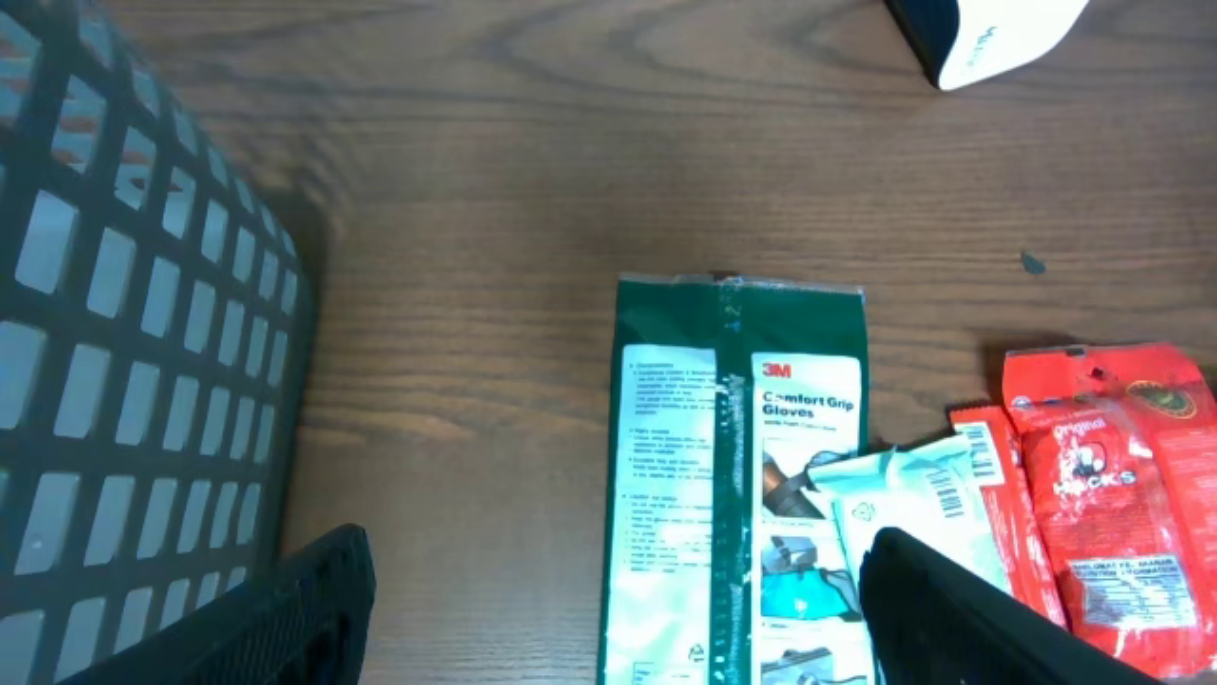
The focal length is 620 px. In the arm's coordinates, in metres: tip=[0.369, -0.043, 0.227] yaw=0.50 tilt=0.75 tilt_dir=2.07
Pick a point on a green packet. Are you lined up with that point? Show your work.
Green packet: pixel (742, 381)
Spot straight below the gripper: (610, 538)
Error right in the picture: about 0.070 m
Error up in the picture: about 0.079 m
Picture right, in the arm's axes = (cos(yaw), sin(yaw)) = (cos(0.50), sin(0.50)) = (0.878, 0.479)
Picture up, in the arm's axes = (-sin(yaw), cos(yaw)) = (-0.479, 0.878)
Move = error right * picture right + error up * picture up = 0.070 * (0.878, 0.479) + 0.079 * (-0.479, 0.878) = (0.024, 0.103) m
New position = tip + move = (0.369, -0.043) + (0.024, 0.103) = (0.393, 0.060) m
Distance to move = sqrt(0.024^2 + 0.103^2) = 0.106 m
Lined up (within 0.02 m)? 0.106 >= 0.02, so no
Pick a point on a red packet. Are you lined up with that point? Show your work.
Red packet: pixel (1113, 408)
Spot straight below the gripper: (610, 538)
Error right in the picture: about 0.248 m
Error up in the picture: about 0.063 m
Picture right, in the arm's axes = (cos(yaw), sin(yaw)) = (cos(0.50), sin(0.50)) = (0.878, 0.479)
Picture up, in the arm's axes = (-sin(yaw), cos(yaw)) = (-0.479, 0.878)
Move = error right * picture right + error up * picture up = 0.248 * (0.878, 0.479) + 0.063 * (-0.479, 0.878) = (0.188, 0.174) m
New position = tip + move = (0.369, -0.043) + (0.188, 0.174) = (0.557, 0.131) m
Distance to move = sqrt(0.188^2 + 0.174^2) = 0.256 m
Lined up (within 0.02 m)? 0.256 >= 0.02, so no
